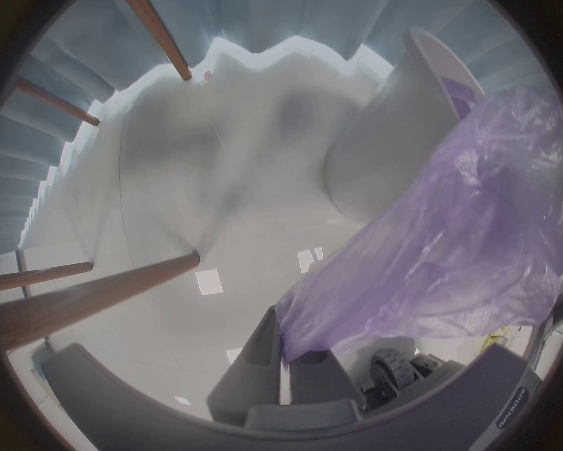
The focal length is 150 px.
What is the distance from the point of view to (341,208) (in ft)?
0.924

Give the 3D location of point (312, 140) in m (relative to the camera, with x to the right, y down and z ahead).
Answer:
(0.062, -0.173, 0.278)

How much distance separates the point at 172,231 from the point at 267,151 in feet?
0.793

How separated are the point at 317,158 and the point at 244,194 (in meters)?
0.158

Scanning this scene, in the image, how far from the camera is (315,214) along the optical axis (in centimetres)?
28.6

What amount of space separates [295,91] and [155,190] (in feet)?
1.207

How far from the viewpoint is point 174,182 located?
25.6cm

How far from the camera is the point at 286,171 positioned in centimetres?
27.6

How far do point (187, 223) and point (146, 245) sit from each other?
11.7cm

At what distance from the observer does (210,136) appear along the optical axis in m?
0.259

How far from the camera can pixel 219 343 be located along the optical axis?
27.4 cm

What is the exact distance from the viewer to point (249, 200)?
0.272 metres

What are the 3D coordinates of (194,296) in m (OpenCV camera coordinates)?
(-0.177, 0.144, 0.267)

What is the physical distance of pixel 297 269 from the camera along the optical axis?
0.939ft

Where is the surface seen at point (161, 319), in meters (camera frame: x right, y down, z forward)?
(-0.282, 0.219, 0.261)

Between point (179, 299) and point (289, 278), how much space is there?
0.237 meters

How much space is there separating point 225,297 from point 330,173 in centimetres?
30.8

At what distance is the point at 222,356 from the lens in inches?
10.85
